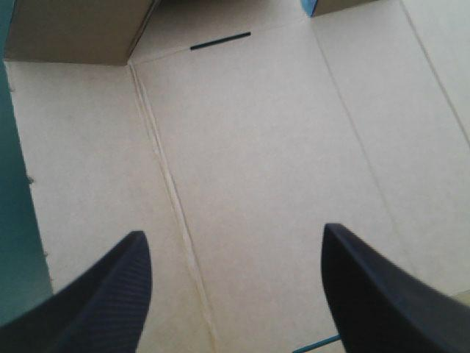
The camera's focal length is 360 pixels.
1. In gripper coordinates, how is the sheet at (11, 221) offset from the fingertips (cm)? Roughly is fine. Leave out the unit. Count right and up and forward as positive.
[-18, -8, 17]
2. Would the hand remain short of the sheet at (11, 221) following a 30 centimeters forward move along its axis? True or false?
False
